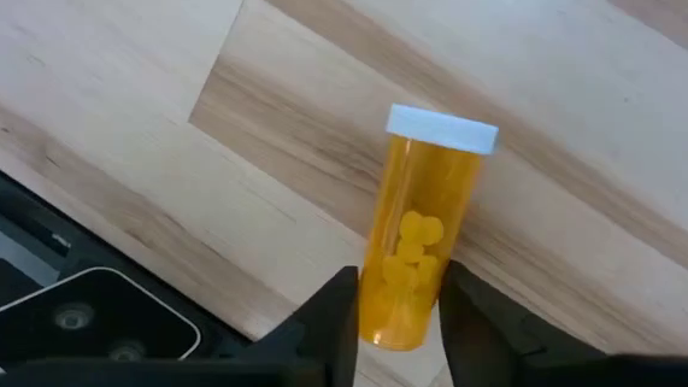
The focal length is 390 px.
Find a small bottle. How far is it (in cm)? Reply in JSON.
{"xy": [441, 141], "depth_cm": 8.6}
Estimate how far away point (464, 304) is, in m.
0.084
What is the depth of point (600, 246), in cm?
10.5
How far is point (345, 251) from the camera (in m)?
0.117
